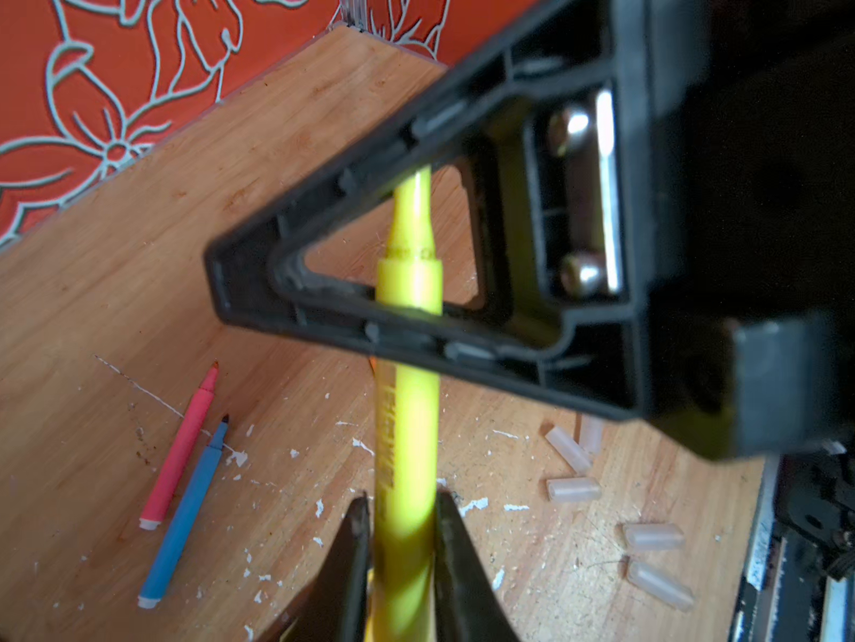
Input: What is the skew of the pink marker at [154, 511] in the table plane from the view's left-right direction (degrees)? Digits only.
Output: 82
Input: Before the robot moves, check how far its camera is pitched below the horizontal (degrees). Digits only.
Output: 62
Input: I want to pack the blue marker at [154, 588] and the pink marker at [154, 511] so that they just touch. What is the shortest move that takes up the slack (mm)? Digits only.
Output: 10
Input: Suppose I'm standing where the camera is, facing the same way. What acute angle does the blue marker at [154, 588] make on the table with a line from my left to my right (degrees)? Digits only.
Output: 80
